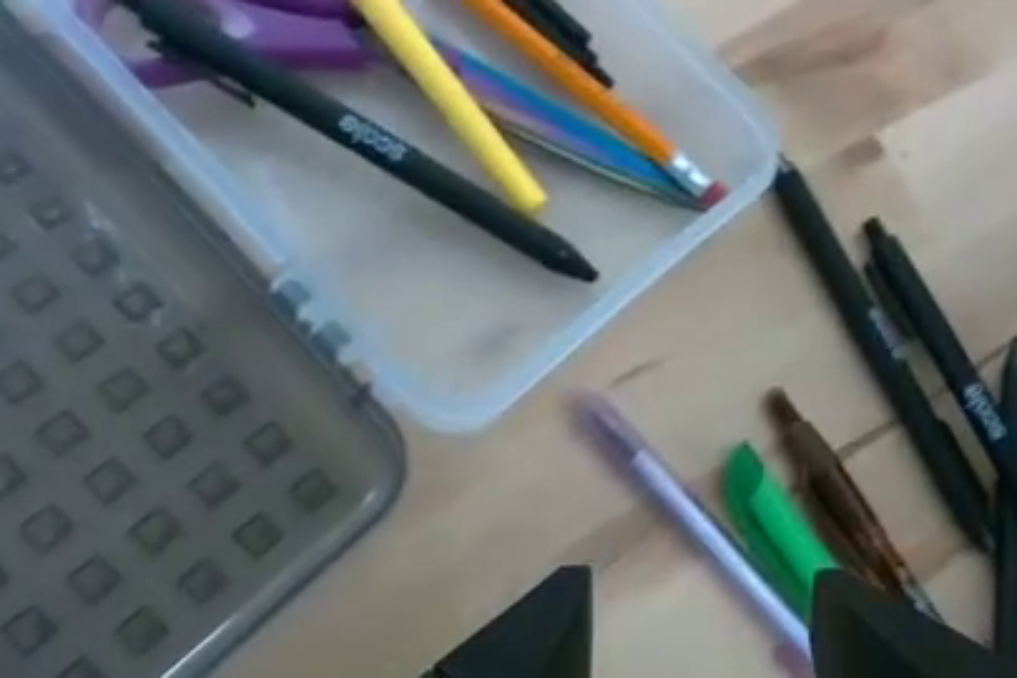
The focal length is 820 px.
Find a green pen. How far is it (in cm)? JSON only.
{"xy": [777, 531], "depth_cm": 22.8}
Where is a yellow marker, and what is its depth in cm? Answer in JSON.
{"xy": [453, 91], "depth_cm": 22.9}
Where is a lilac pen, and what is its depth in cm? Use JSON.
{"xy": [618, 440], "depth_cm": 23.1}
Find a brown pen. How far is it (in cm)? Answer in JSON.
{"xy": [855, 528], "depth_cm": 23.7}
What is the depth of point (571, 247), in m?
0.23
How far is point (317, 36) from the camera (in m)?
0.23
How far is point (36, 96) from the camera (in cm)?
21.8
